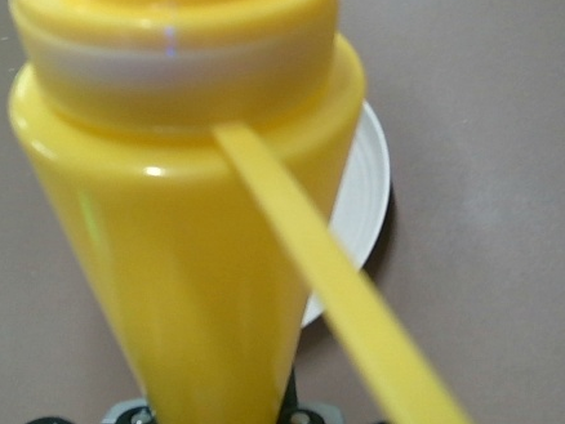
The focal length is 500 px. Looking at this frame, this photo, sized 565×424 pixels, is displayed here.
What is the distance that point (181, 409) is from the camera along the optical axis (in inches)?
3.72

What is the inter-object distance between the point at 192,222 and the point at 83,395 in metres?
0.302

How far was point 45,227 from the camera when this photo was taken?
38.9cm

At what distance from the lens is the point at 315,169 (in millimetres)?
70

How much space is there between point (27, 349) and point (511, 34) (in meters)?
0.385

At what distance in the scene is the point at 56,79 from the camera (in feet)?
0.201

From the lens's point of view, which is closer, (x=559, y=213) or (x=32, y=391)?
(x=559, y=213)

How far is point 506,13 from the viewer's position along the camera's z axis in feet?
1.040

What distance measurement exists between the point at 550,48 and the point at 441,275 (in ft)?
0.504

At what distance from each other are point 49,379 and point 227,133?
33.0 cm

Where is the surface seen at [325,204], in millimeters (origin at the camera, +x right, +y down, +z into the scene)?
(7, -1, 80)

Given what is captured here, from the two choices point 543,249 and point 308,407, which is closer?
point 308,407

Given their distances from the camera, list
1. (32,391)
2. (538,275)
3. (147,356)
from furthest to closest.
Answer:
(32,391) → (538,275) → (147,356)

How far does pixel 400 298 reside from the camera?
0.270 metres

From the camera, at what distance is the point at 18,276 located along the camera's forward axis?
0.379 meters

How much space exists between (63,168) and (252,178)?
2.4 cm

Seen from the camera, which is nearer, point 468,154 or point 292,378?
point 292,378

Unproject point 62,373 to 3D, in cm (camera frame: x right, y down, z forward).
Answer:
(-14.6, 10.7, 32.8)

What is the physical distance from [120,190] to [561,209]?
0.256 meters

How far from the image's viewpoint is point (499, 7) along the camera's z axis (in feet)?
1.053

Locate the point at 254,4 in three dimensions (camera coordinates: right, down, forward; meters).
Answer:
(-0.003, -0.025, 0.061)

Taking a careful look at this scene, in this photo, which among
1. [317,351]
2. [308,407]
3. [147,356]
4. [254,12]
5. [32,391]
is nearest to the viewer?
[254,12]

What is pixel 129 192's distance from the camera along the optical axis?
0.061m
